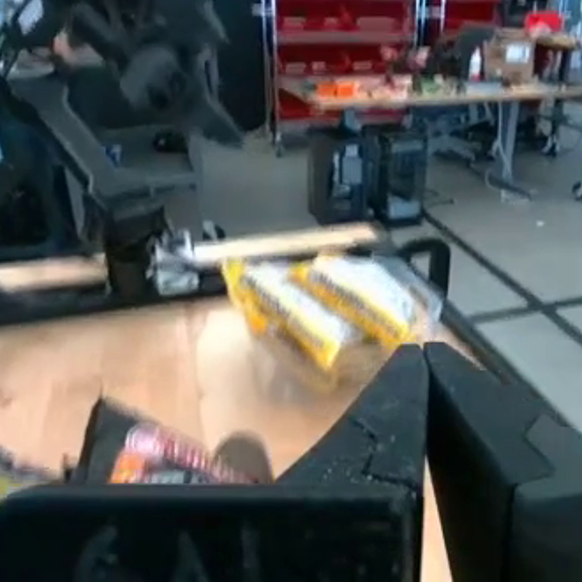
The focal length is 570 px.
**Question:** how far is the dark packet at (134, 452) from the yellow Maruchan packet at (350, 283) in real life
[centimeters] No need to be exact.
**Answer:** Taking depth into account, the yellow Maruchan packet at (350, 283) and the dark packet at (134, 452) are 28 centimeters apart.

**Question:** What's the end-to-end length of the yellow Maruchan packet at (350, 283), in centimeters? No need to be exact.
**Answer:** In the real world, the longest dimension of the yellow Maruchan packet at (350, 283) is about 12 centimeters.

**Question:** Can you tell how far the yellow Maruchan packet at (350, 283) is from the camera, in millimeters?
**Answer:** The depth of the yellow Maruchan packet at (350, 283) is 559 millimeters.

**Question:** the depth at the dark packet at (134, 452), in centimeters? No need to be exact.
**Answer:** In this image, the depth of the dark packet at (134, 452) is roughly 33 centimeters.

